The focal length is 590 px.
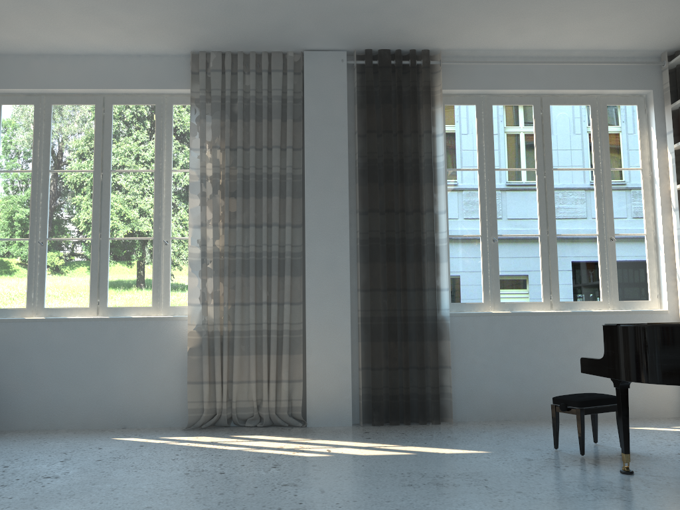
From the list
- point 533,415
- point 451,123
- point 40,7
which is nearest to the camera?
point 40,7

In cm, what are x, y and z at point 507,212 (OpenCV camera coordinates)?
(151, -45, 530)

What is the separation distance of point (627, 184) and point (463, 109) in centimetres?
164

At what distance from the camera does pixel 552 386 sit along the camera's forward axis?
16.6 feet

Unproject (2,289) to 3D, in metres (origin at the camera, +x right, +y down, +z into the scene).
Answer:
(-2.90, 0.23, 5.07)

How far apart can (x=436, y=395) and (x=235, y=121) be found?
9.57 ft

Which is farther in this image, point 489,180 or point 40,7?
point 489,180

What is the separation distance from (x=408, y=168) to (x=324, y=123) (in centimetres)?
83

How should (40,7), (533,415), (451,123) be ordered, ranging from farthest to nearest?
(451,123) > (533,415) > (40,7)

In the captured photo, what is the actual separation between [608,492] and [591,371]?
2.53 feet

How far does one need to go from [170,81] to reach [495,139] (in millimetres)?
2950

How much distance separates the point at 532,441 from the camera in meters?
4.12

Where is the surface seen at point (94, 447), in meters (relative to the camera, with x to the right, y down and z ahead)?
(-1.72, 1.30, 4.14)

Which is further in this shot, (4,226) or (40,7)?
(4,226)

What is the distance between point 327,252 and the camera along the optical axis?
4.98m

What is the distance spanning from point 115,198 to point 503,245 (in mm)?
3462

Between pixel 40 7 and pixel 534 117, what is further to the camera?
pixel 534 117

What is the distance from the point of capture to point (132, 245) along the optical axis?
5145 millimetres

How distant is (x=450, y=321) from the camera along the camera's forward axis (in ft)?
16.7

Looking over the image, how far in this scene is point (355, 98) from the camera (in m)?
5.14

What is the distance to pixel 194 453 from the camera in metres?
3.88

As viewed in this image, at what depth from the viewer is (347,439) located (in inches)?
168

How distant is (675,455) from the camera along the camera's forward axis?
3.64m
